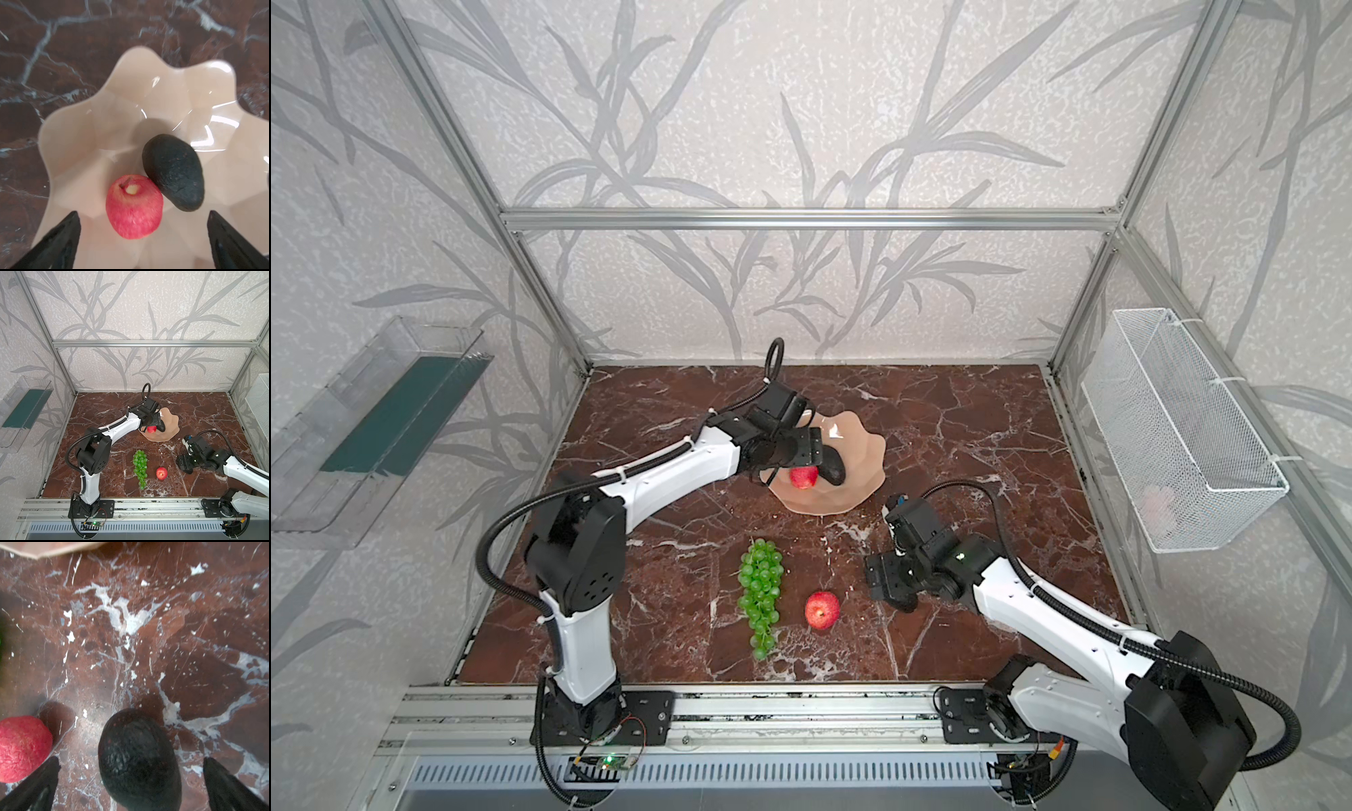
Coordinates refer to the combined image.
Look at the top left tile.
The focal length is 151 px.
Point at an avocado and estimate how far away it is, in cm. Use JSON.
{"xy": [173, 172], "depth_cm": 14.5}
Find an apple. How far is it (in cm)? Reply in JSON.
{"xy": [134, 207], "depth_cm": 13.0}
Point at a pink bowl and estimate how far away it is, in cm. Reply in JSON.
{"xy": [138, 93], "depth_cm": 16.5}
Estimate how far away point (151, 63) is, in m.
0.150
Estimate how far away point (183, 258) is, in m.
0.172
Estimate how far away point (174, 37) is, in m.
0.228
